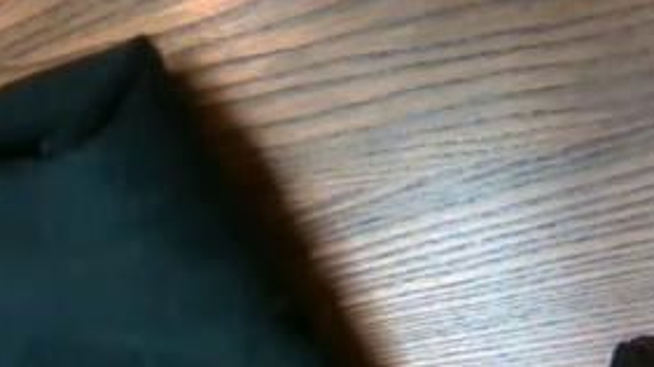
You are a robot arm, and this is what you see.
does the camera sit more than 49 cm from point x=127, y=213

Nope

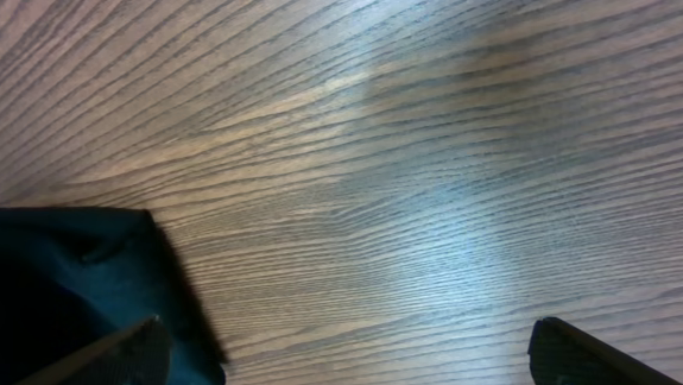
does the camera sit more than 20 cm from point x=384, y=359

Yep

